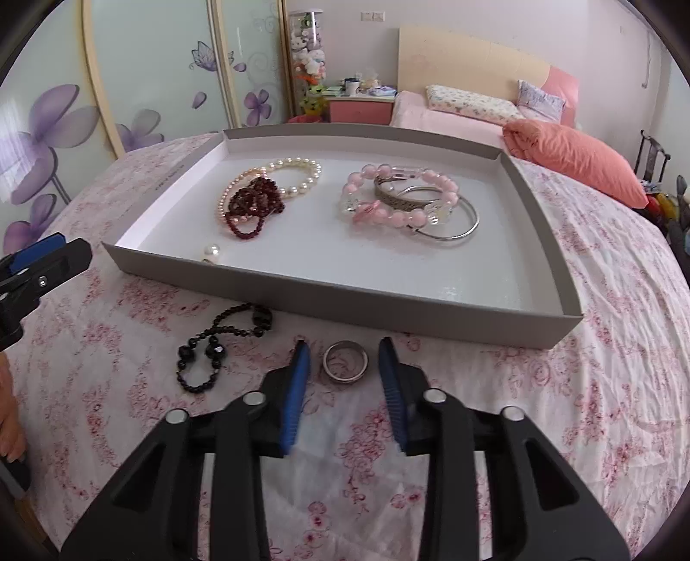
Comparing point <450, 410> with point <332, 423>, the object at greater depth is point <332, 423>.
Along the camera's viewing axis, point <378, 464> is 0.093 m out.
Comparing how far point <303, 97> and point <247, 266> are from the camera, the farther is point <303, 97>.
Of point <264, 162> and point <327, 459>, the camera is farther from point <264, 162>.
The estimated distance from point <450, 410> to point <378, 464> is 0.050 m.
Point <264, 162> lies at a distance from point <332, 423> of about 0.256 m.
